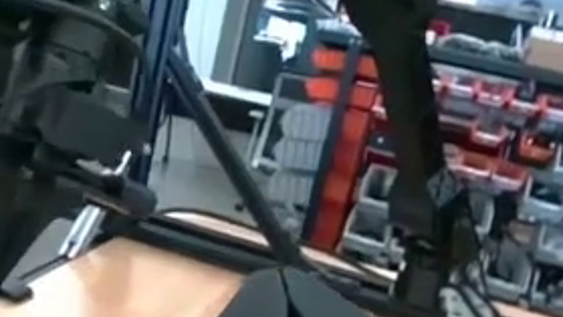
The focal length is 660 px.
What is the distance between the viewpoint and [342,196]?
99.73 inches

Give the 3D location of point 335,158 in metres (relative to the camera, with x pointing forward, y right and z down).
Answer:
(2.585, 0.203, 0.002)

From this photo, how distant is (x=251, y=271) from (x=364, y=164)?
1.834 m

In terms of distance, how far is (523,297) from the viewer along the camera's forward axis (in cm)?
214.8

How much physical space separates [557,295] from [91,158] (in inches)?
80.44

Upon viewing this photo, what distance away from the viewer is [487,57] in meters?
2.205

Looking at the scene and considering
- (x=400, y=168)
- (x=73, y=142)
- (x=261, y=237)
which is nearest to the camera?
(x=73, y=142)

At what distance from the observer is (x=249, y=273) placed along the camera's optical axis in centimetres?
73.3

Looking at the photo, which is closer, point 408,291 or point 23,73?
point 23,73

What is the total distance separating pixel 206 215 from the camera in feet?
2.892

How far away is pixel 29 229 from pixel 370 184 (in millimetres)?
2128

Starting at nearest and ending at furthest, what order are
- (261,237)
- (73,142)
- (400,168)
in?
(73,142), (400,168), (261,237)

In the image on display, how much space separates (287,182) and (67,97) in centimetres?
239.3

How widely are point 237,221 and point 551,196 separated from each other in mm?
1560

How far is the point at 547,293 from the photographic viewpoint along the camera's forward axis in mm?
2137

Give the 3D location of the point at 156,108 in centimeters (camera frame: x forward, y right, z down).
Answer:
(74.0, -14.5, -5.7)

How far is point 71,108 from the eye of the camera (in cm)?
36.9

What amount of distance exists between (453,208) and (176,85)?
12.96 inches

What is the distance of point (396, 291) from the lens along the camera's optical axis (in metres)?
0.737

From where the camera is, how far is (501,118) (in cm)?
219.2

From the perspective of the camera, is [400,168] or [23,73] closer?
[23,73]

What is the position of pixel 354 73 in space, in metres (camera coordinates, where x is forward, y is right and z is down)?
(2.588, 0.271, -0.326)
